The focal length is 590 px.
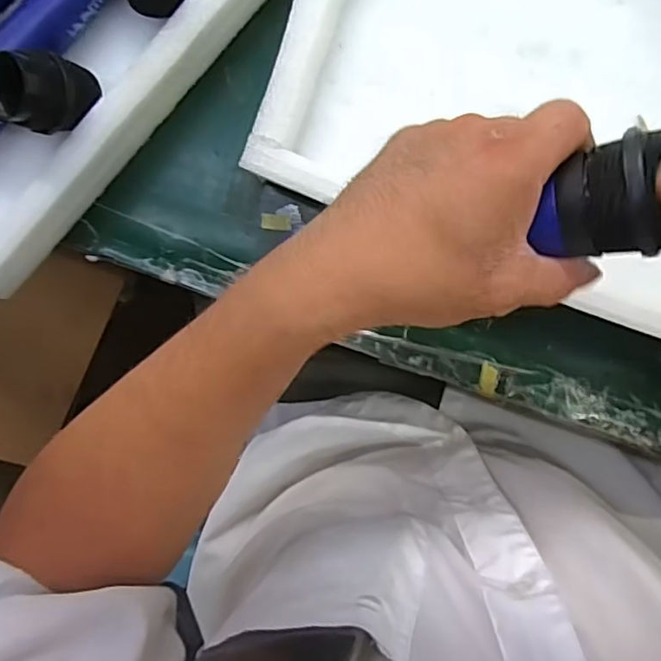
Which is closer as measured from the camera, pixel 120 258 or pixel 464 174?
pixel 464 174

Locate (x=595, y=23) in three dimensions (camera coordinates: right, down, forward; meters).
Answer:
(0.162, -0.188, 0.349)

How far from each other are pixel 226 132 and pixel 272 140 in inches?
2.50

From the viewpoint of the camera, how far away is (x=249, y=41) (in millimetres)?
406

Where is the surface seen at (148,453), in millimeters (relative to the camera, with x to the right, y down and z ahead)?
(-78, 52, 259)

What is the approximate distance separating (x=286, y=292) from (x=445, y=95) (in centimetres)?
21.2

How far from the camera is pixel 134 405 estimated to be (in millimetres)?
256

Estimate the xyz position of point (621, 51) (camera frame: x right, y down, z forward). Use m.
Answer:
(0.176, -0.170, 0.346)

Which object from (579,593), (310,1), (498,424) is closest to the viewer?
(579,593)

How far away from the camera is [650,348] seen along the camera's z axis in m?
0.37

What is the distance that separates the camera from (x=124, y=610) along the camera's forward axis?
26.2 cm

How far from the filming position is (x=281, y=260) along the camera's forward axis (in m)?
0.24

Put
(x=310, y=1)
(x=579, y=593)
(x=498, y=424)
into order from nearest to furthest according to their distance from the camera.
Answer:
(x=579, y=593), (x=310, y=1), (x=498, y=424)

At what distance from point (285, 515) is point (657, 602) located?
0.791 feet

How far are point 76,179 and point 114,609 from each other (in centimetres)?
25.9

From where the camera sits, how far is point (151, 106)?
1.267ft

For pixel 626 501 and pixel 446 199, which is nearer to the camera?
pixel 446 199

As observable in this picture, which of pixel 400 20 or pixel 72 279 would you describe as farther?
pixel 72 279

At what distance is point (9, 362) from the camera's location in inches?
27.47

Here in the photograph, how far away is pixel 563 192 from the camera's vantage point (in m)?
0.23

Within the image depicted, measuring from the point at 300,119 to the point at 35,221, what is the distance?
0.600ft

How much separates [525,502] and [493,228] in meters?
0.20

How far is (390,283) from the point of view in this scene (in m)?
0.22
